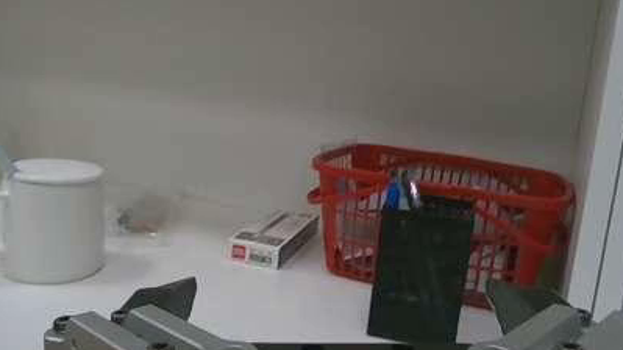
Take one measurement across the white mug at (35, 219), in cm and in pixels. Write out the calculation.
Real size ≈ 10.9 cm
Opposite edges: (35, 160), (35, 282)
Apparent size = 282 - 160 = 122 px
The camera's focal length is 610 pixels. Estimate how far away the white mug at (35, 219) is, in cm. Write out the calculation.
Depth = focal length * real size / apparent size = 610 * 10.9 / 122 = 54.5 cm
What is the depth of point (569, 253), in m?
0.54
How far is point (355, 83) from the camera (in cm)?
76.1
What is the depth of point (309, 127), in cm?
79.1
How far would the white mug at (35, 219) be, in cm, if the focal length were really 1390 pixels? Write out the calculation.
Depth = focal length * real size / apparent size = 1390 * 10.9 / 122 = 124.2 cm
